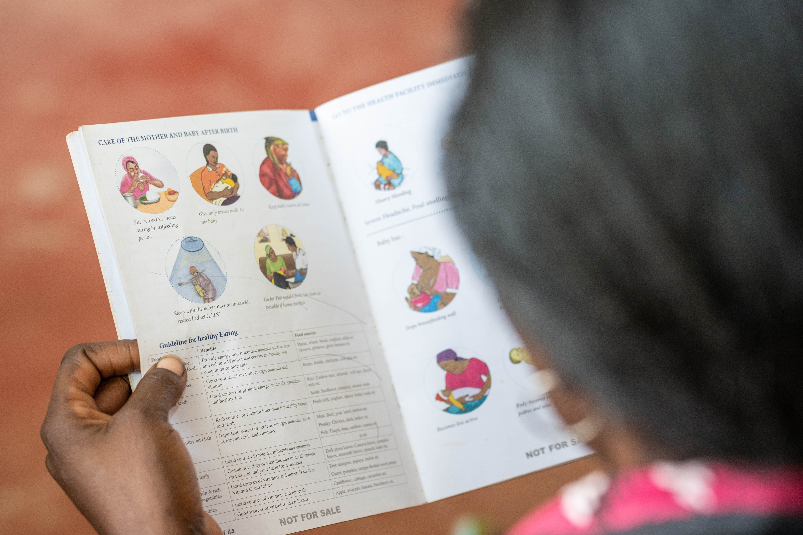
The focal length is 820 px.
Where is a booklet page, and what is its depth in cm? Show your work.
Location: (436, 291)
Edges: (374, 85), (494, 480)
Size in pixels = √((494 − 374)² + (480 − 85)²) = 413 px
Real size ≈ 20.0 cm
Distance from the camera = focal length × real size / size in pixels = 820 × 20.0 / 413 = 39.7 cm
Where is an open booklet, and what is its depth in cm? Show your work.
Location: (315, 306)
Edges: (164, 120), (462, 492)
Size in pixels = √((462 − 164)² + (492 − 120)²) = 477 px
Real size ≈ 22.5 cm
Distance from the camera = focal length × real size / size in pixels = 820 × 22.5 / 477 = 38.7 cm
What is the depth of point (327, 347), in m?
0.387
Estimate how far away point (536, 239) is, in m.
0.214
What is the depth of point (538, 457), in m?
0.391
